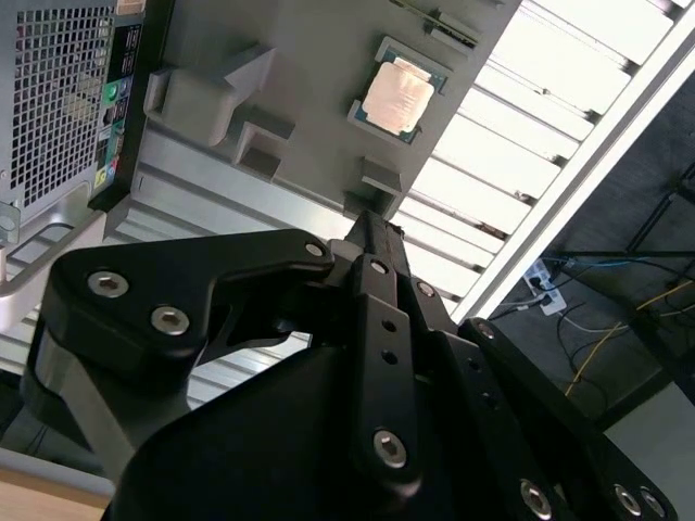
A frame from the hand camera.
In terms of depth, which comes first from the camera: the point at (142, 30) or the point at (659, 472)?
Between the point at (142, 30) and the point at (659, 472), the one more in the foreground is the point at (142, 30).
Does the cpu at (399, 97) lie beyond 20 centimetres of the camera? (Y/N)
Y.
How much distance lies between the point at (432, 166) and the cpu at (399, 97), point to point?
Taking depth into account, the point at (432, 166) and the cpu at (399, 97) are 7.2 centimetres apart.
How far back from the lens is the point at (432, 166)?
Judging by eye, the point at (432, 166) is 36.0 centimetres from the camera.
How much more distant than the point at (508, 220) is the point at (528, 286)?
The depth of the point at (528, 286) minus the depth of the point at (508, 220) comes out to 99.9 centimetres.
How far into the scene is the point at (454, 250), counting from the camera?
The camera sees the point at (454, 250) at a depth of 40.3 centimetres.
